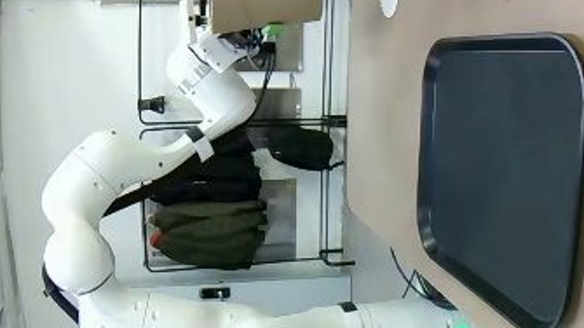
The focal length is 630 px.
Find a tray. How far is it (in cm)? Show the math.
Position in the image: (508, 98)
Opposite edges: (497, 310), (509, 36)
Apparent size = sqrt((509 - 497)^2 + (310 - 36)^2) = 274 px
Physical size: about 26.4 cm
Distance from the camera = focal length * physical size / apparent size = 630 * 26.4 / 274 = 60.7 cm
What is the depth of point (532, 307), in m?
0.571
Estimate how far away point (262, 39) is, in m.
0.973
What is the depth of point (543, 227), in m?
0.546
